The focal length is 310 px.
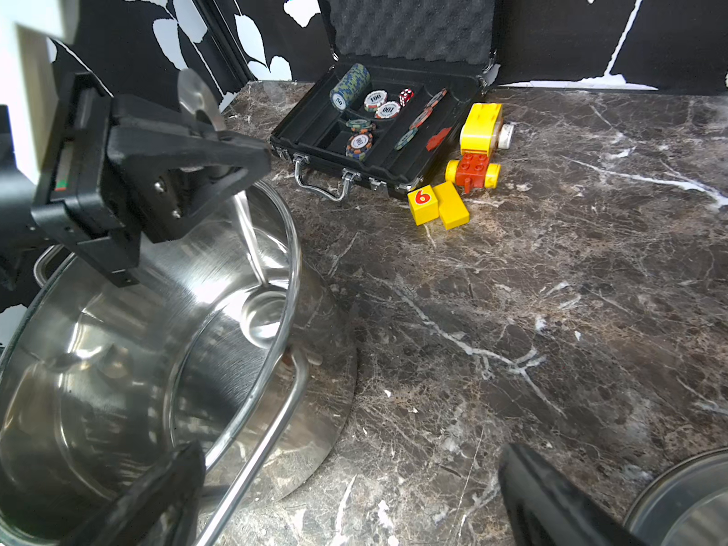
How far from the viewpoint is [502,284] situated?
0.332 meters

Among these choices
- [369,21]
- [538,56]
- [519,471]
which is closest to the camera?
[519,471]

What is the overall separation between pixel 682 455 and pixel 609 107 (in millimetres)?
372

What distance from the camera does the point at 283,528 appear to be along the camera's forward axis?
10.61 inches

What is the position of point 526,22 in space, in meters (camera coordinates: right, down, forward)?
(0.213, -0.309, 0.426)

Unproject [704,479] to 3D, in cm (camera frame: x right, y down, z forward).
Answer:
(24.1, 13.6, 22.7)

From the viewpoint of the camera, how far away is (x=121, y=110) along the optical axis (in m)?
0.148

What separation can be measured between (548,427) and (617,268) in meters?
0.163

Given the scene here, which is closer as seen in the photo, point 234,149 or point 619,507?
point 234,149

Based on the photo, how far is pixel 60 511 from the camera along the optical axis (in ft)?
0.612

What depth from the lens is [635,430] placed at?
0.249 meters

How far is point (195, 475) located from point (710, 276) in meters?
0.415

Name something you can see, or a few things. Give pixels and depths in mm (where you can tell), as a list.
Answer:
- worktop [577, 331]: 293 mm
- pot [104, 360]: 288 mm
- spoon [252, 239]

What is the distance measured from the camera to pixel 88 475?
0.231 meters

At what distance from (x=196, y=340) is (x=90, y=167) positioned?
0.276 m

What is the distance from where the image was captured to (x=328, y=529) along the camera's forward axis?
0.262 metres

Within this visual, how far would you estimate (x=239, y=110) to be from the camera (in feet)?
2.174

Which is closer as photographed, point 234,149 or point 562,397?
point 234,149
